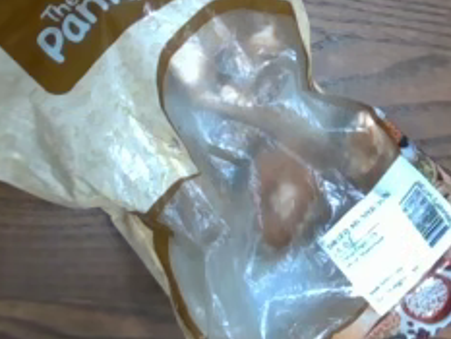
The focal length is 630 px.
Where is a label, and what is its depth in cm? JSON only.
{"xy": [390, 239], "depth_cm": 23.2}
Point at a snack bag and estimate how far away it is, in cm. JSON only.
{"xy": [101, 80], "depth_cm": 19.9}
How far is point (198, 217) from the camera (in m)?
0.21
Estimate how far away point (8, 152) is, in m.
0.21
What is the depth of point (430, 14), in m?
0.27
